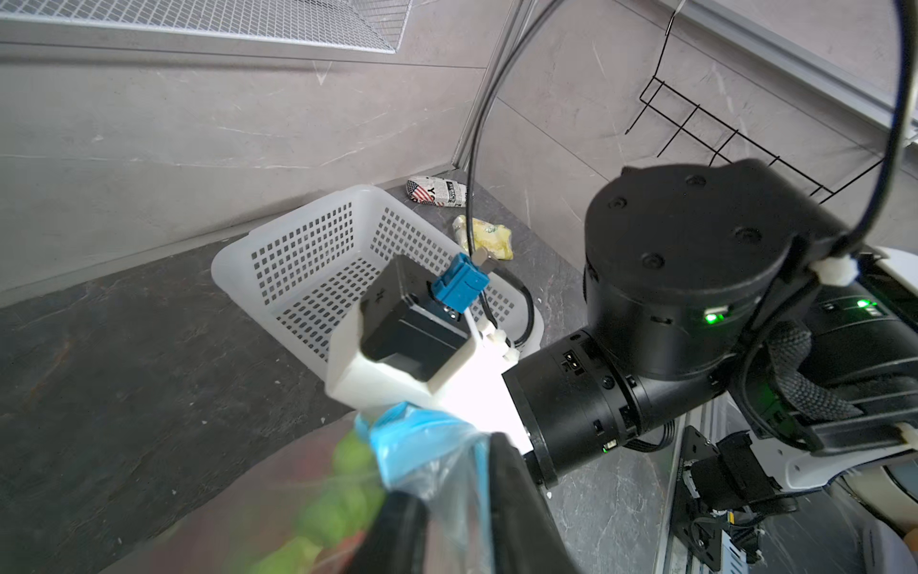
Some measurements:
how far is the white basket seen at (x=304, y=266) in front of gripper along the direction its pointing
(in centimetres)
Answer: 33.9cm.
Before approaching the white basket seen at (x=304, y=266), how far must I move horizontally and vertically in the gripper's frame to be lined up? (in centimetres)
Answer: 21.2cm left; 10.3cm down.
